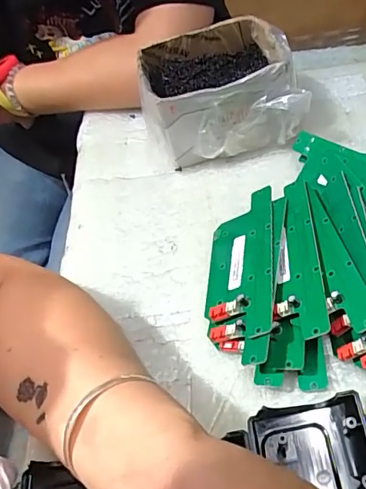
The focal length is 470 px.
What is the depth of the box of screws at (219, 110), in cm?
43.2
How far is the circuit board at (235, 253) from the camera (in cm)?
34.3
